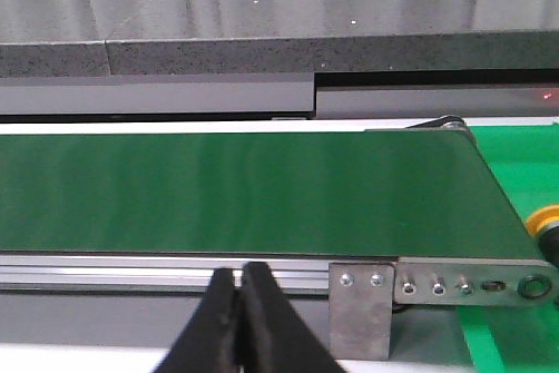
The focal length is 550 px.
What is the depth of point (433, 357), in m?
0.32
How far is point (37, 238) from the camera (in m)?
0.32
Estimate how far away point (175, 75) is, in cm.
60.4
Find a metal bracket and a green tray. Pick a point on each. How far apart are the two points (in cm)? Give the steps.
Metal bracket: pixel (361, 286), depth ~ 29.0 cm
Green tray: pixel (533, 362), depth ~ 30.4 cm
Gap in the image plane ~ 10.7 cm
Depth gap = 30.4 - 29.0 = 1.4 cm
Straight-line distance = sqrt(gap in the image plane**2 + depth gap**2) = sqrt(10.7**2 + 1.4**2) = 10.8 cm
